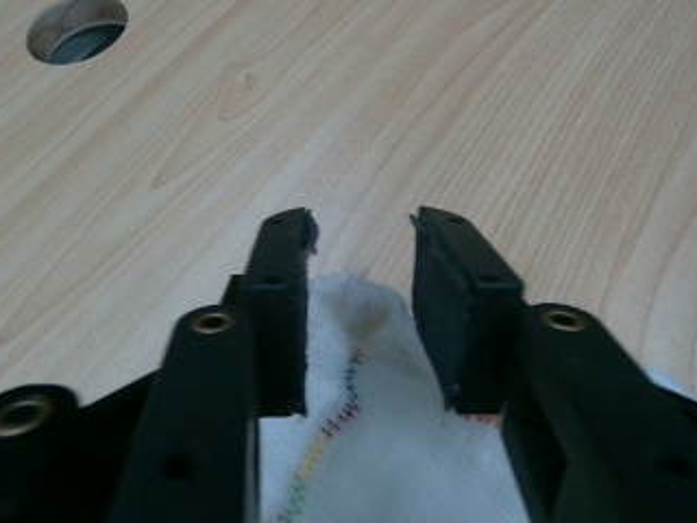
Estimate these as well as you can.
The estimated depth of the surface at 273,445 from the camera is 13.5 cm.
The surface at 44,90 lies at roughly 20.6 cm from the camera.
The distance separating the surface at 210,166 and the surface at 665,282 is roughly 16.3 cm.
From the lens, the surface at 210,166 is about 18.2 cm away.
